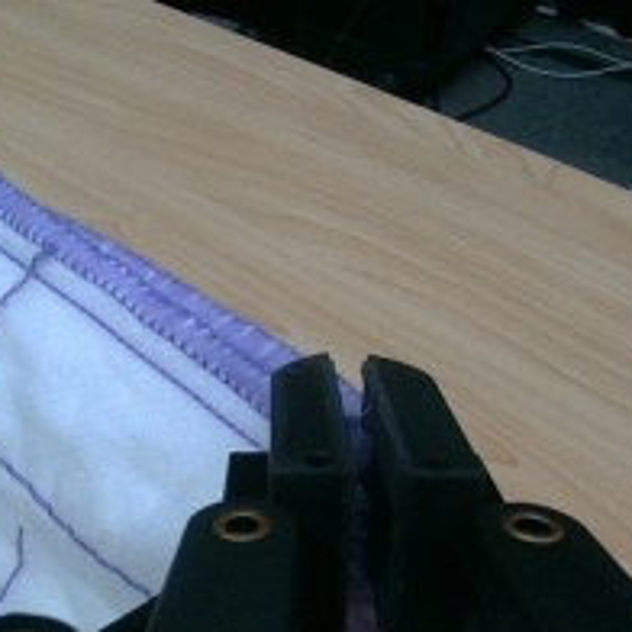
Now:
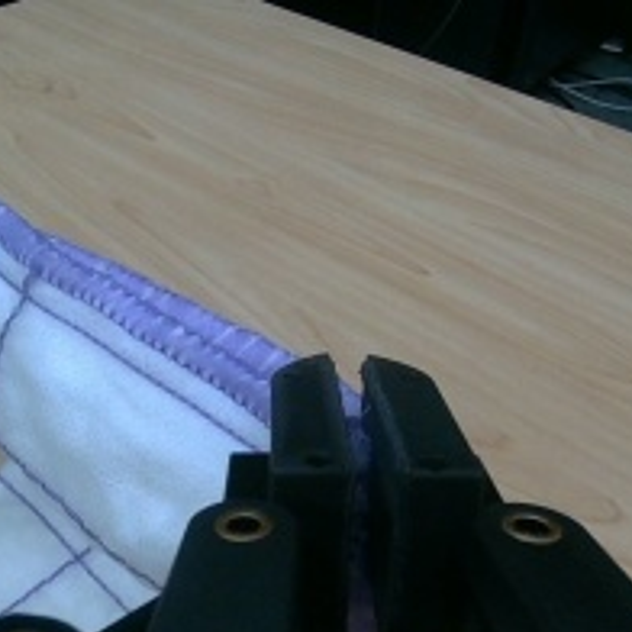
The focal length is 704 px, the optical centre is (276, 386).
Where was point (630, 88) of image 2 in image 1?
[565, 53]
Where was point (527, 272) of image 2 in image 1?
[395, 325]
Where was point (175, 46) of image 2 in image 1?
[36, 54]
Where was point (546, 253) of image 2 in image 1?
[418, 300]
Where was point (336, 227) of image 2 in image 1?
[190, 277]
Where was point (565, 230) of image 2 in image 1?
[442, 271]
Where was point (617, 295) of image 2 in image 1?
[490, 349]
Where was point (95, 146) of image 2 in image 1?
out of view
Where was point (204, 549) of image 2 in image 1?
on the gripper
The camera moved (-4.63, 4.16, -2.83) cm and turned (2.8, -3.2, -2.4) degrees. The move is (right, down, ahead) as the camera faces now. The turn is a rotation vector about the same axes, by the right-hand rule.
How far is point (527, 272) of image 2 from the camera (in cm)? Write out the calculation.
Same point in image 1: (395, 325)
Lens distortion: small
Corrected for the turn = (395, 325) rotated by (-2.8, 3.2, 2.4) degrees = (437, 365)
Shift in y = 365 - 272 = 93 px
Pixels from centre = 365 - 386 = -21 px
Depth = (focal length * move down - pixels from centre * move ahead) / shift = (704 * 4.16 - (-21) * (-2.83)) / 93 = (2928.64 - 59.43) / 93 = 2869.21 / 93 = 30.9 cm
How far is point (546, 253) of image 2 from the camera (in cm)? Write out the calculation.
Same point in image 1: (418, 300)
Lens distortion: small
Corrected for the turn = (418, 300) rotated by (-2.8, 3.2, 2.4) degrees = (461, 341)
Shift in y = 341 - 253 = 88 px
Pixels from centre = 341 - 386 = -45 px
Depth = (focal length * move down - pixels from centre * move ahead) / shift = (704 * 4.16 - (-45) * (-2.83)) / 88 = (2928.64 - 127.35) / 88 = 2801.29 / 88 = 31.8 cm
